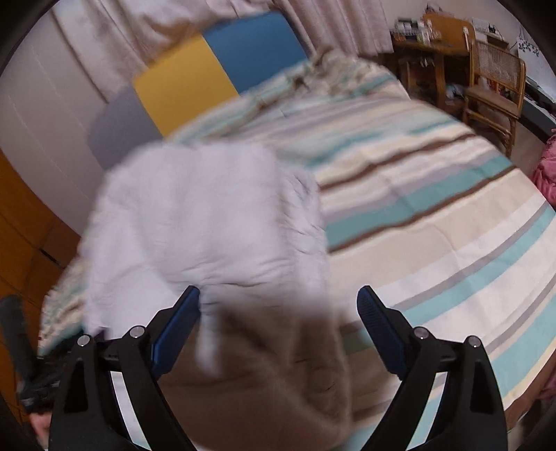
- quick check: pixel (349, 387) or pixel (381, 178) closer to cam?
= pixel (349, 387)
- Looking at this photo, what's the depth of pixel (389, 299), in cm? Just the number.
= 15.8
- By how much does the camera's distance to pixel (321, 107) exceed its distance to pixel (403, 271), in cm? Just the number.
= 20.8
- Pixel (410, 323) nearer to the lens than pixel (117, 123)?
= Yes.
